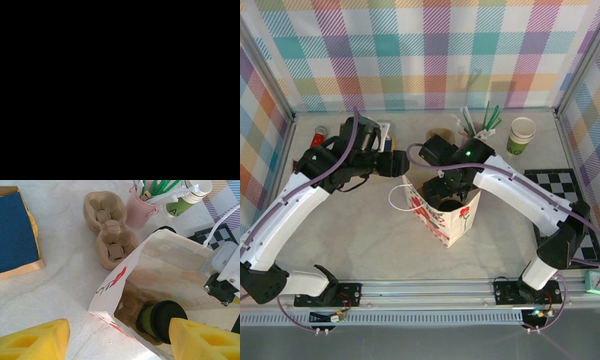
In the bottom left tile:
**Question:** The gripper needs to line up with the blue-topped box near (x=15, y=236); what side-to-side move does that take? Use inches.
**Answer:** From here, 9.6 in to the left.

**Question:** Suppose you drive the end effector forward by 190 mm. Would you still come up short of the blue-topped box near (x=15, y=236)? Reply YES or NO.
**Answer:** YES

